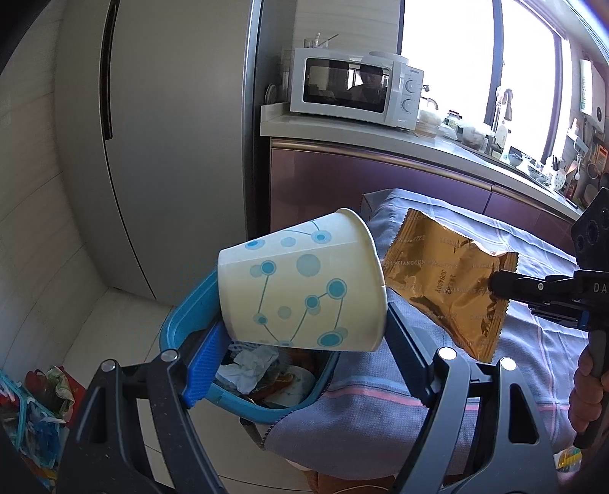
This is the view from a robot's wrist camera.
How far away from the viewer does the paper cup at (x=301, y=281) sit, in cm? 10.1
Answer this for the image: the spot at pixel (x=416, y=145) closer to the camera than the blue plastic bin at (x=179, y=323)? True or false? false
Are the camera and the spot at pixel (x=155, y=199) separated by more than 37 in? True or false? false
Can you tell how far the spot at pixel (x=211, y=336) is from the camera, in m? 0.090
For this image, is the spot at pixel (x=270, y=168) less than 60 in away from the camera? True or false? true
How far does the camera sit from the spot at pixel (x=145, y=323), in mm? 876
